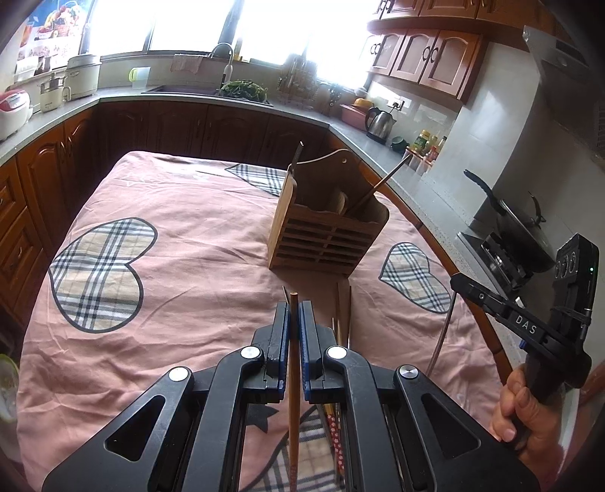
### Taking depth into account, what's the distance between point (398, 66) and the slatted wooden utensil holder @ (325, 231) (mm)? No need to be exact.
1400 mm

### The slatted wooden utensil holder @ (325, 231) is how far from the camera (mm)? No need to be exact.
312 mm

### please estimate depth for the pink tablecloth @ (189, 284)
Give it in mm. No need to be exact.
278 mm

### In three-dimensional space, how far apart are the pink tablecloth @ (189, 284) and the kettle @ (380, 123) (mm)? No need to be exact.
1523 mm

### Report the depth difference of the kettle @ (380, 123) with respect to point (398, 66). Give it in mm. No need to be exact.
323 mm

### Point (452, 352) is how far from the camera (mm)? No need to be exact.
303 mm

### Is the distance from the camera to point (234, 204) smaller than the distance from the camera to point (331, 64)? Reply YES or NO.
YES

### depth of point (236, 268)
Give it in mm. No need to be exact.
328 mm

